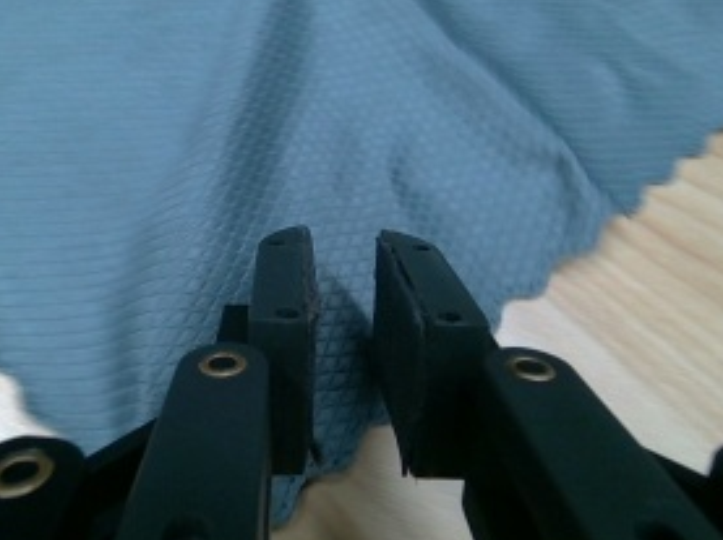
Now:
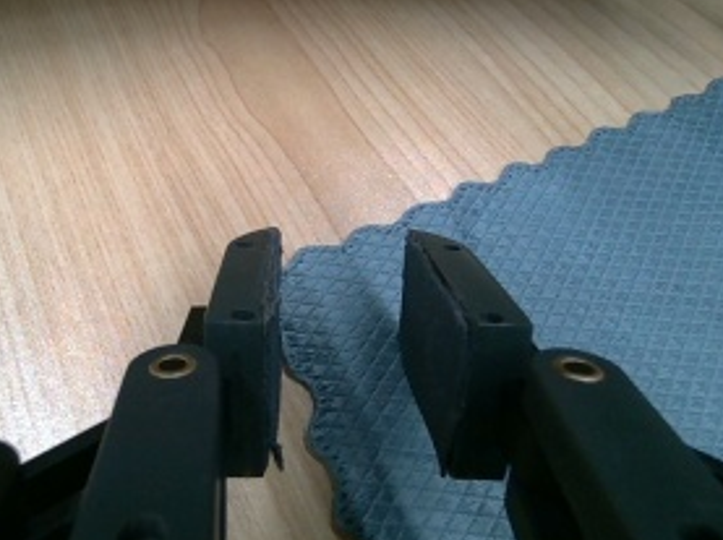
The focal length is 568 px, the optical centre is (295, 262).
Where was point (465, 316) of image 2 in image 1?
on the gripper
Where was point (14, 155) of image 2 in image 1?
out of view
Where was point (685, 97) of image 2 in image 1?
out of view
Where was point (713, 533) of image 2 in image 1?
on the gripper
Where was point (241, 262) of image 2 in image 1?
on the gripper
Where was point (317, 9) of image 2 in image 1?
out of view
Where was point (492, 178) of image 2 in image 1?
out of view
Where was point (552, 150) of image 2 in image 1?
out of view
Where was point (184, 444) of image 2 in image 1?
on the gripper
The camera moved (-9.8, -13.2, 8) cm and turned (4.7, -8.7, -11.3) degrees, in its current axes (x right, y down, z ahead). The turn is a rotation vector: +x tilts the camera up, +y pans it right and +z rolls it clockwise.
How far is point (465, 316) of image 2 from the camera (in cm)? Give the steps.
In image 1: it moves with the camera, so can't triangulate
Depth ≈ 7.3 cm
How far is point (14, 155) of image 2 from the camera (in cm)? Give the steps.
In image 1: out of view, so can't triangulate
Depth ≈ 13.5 cm
